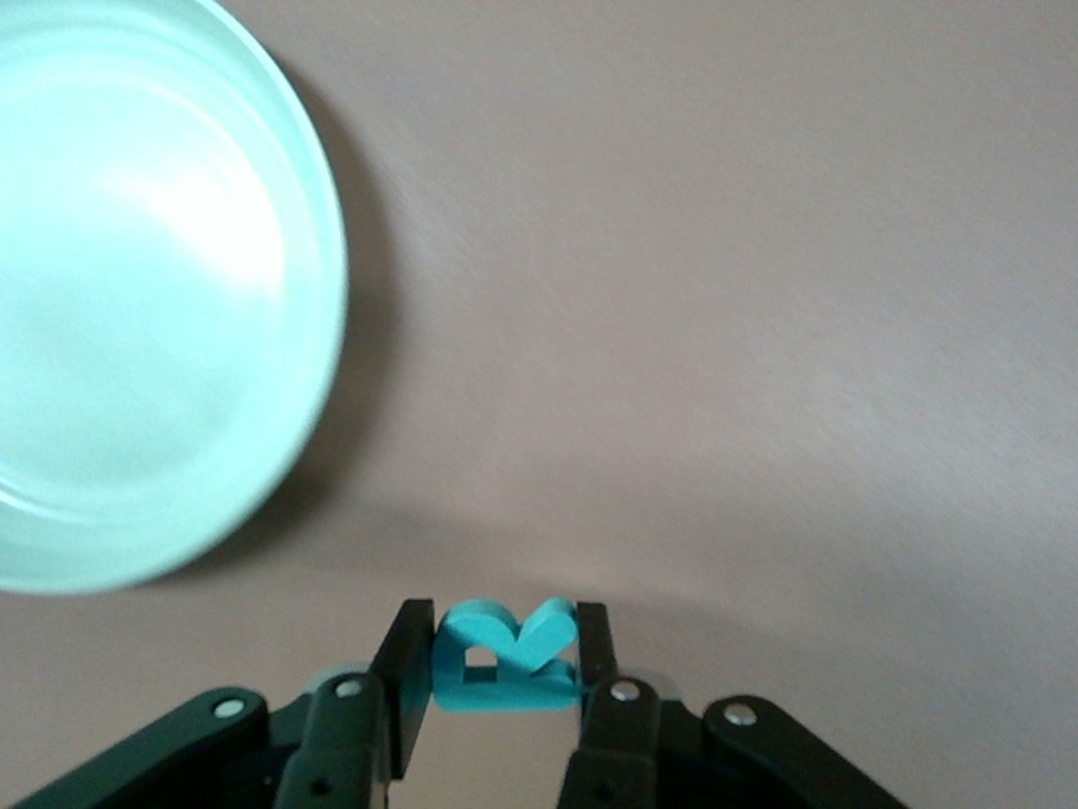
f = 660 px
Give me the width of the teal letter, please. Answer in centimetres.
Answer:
approx. 2.9 centimeters
